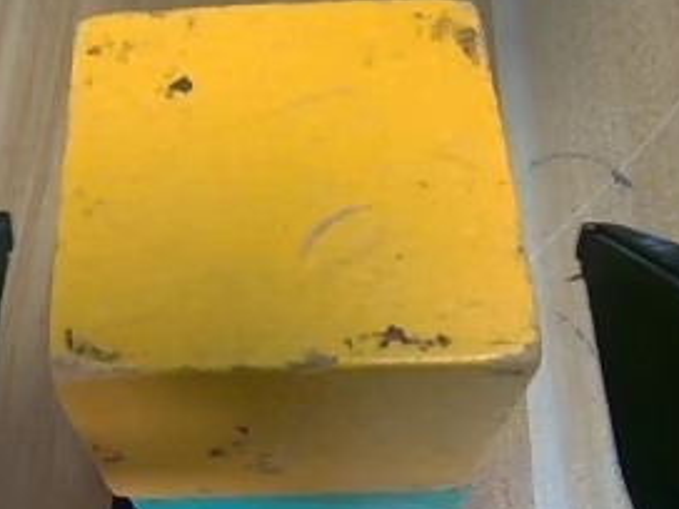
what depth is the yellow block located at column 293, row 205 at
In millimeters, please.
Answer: ~86 mm
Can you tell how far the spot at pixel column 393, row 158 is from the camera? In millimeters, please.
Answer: ~90 mm
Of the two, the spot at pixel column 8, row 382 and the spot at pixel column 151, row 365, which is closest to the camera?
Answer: the spot at pixel column 151, row 365
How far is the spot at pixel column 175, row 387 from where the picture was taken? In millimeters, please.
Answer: ~83 mm
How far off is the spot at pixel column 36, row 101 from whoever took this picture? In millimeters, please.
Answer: ~233 mm
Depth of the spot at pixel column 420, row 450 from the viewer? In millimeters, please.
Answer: ~102 mm
